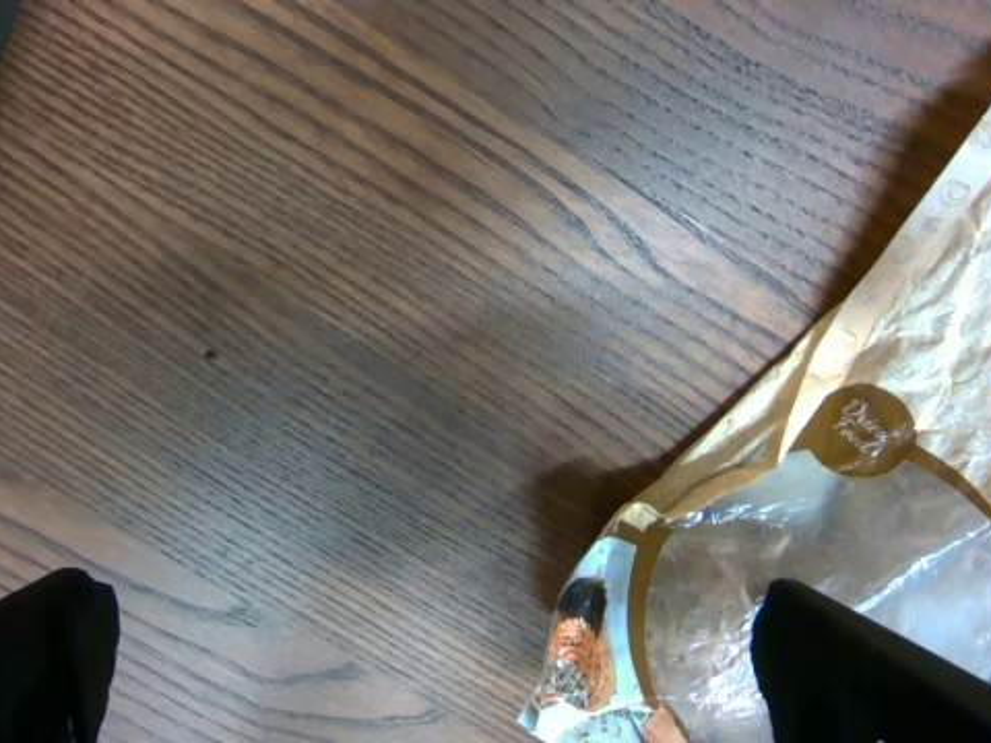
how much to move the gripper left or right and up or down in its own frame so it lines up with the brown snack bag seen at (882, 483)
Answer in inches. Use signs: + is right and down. [4.3, 0.8]
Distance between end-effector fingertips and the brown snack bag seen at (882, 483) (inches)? 5.0
